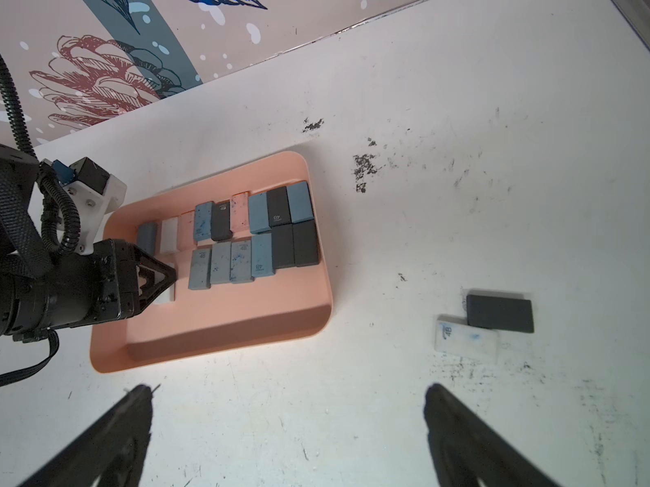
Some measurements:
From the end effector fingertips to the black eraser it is 22.2 centimeters.
